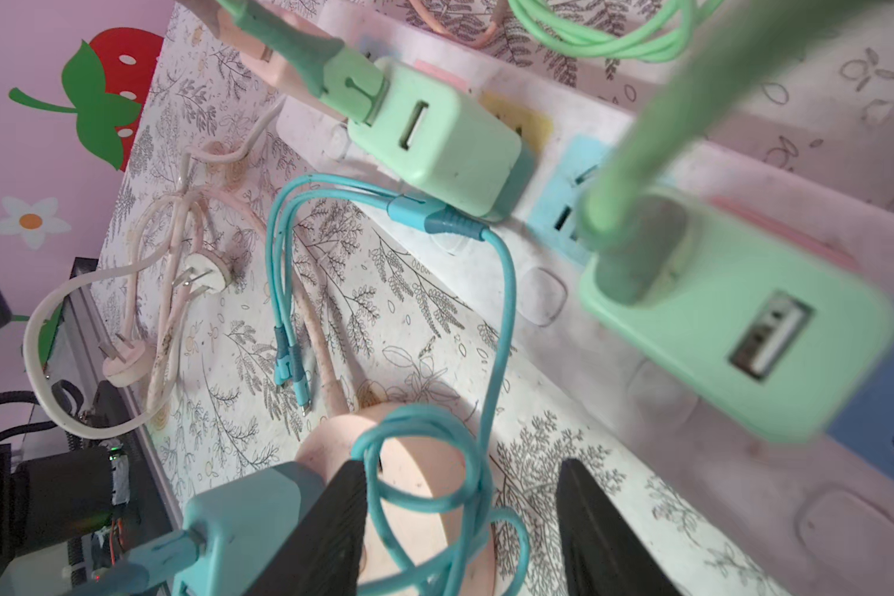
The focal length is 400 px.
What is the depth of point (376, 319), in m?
0.208
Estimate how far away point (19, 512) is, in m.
0.281
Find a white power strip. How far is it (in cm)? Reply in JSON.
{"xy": [865, 553], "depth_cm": 8.1}
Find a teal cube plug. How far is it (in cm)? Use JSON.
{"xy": [434, 136], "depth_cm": 9.9}
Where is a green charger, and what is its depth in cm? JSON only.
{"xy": [763, 325], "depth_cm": 5.8}
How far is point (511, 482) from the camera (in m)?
0.157
